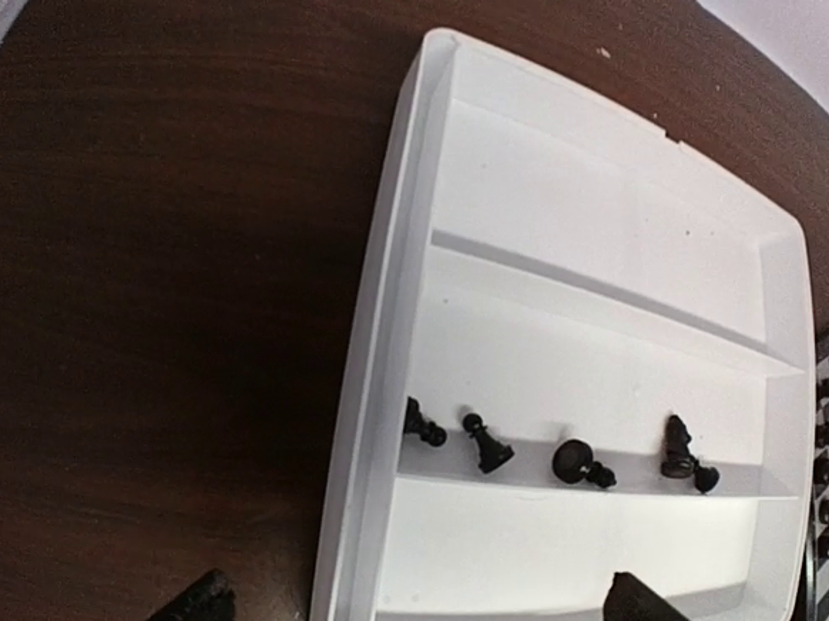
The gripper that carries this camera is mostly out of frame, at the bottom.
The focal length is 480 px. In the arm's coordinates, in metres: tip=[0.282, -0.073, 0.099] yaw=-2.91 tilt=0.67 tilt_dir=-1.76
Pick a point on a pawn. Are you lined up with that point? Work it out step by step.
Pawn: pixel (496, 455)
Where the gripper would land if lowered straight down: (374, 556)
Gap right in the image ≈ 0.055 m
Gap up in the image ≈ 0.029 m
Image right, in the arm's axes = (cos(yaw), sin(yaw)) = (cos(-2.91), sin(-2.91)) = (-0.973, -0.230)
Image up, in the arm's axes = (-sin(yaw), cos(yaw)) = (0.230, -0.973)
Move = gap right × image right + gap up × image up = 0.055 × (-0.973, -0.230) + 0.029 × (0.230, -0.973) = (-0.047, -0.041) m
Goal = tip + move = (0.282, -0.073) + (-0.047, -0.041) = (0.235, -0.114) m
Length of the move = √((-0.047)² + (-0.041)²) = 0.062 m
Lined up (within 0.02 m)? 0.062 ≥ 0.02, so no
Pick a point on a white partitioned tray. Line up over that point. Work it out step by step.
White partitioned tray: pixel (571, 278)
Where the gripper would land if lowered straight down: (374, 556)
Gap right in the image ≈ 0.104 m
Gap up in the image ≈ 0.111 m
Image right, in the arm's axes = (cos(yaw), sin(yaw)) = (cos(-2.91), sin(-2.91)) = (-0.973, -0.230)
Image up, in the arm's axes = (-sin(yaw), cos(yaw)) = (0.230, -0.973)
Move = gap right × image right + gap up × image up = 0.104 × (-0.973, -0.230) + 0.111 × (0.230, -0.973) = (-0.076, -0.132) m
Goal = tip + move = (0.282, -0.073) + (-0.076, -0.132) = (0.206, -0.205) m
Length of the move = √((-0.076)² + (-0.132)²) = 0.152 m
Lined up before the move (within 0.02 m)? 0.152 ≥ 0.02, so no
